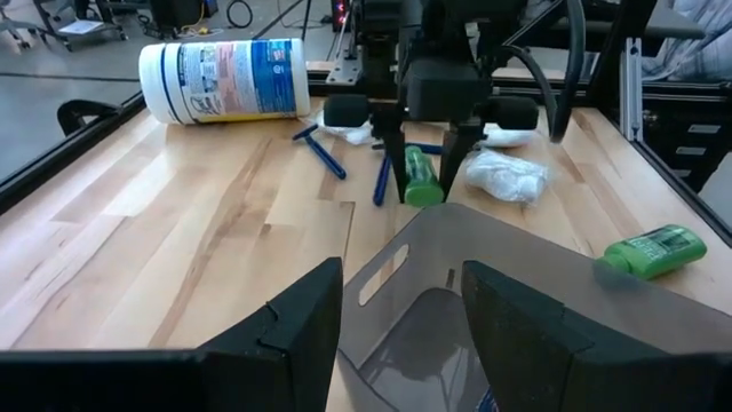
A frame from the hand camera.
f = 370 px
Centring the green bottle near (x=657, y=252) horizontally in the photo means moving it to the left.
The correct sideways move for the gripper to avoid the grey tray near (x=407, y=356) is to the left.
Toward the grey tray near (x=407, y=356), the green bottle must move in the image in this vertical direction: down.
